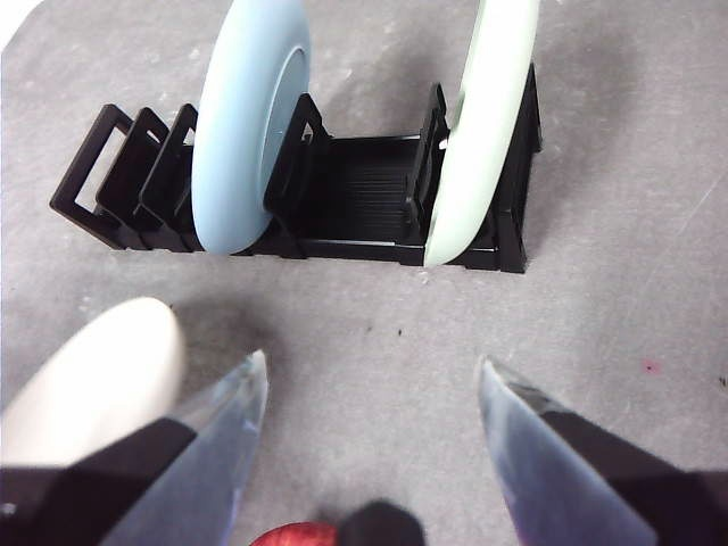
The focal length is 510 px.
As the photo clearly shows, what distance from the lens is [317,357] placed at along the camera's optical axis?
38.3cm

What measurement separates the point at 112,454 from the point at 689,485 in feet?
0.269

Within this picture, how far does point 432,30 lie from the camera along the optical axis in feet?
1.648

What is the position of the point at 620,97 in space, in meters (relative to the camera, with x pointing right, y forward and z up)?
(0.189, 0.394, 0.133)

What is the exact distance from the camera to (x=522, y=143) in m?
0.313

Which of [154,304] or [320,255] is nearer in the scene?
[154,304]

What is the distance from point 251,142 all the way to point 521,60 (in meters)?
0.158

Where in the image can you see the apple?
(297, 535)

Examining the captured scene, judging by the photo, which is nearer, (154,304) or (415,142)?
(154,304)

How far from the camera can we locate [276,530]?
0.998 feet

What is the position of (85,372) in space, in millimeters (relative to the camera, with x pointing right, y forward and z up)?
(-209, 374, -73)

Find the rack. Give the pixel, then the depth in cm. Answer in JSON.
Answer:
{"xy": [353, 204], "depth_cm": 43.2}

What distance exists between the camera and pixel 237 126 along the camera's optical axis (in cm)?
28.9

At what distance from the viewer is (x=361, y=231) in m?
0.416

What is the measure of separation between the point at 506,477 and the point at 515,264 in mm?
253

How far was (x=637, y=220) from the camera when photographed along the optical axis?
13.66 inches

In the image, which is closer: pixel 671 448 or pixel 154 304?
pixel 671 448

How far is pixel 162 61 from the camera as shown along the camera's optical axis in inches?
25.19

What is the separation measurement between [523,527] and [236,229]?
11.05 inches
